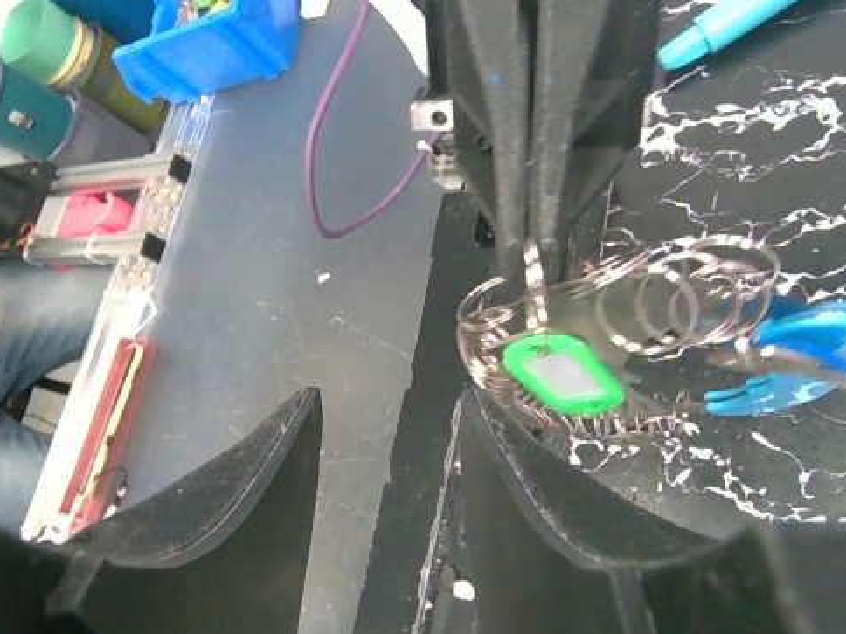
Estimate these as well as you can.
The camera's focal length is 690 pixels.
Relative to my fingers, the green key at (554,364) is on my right.
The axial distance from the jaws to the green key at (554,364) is 0.016 m.
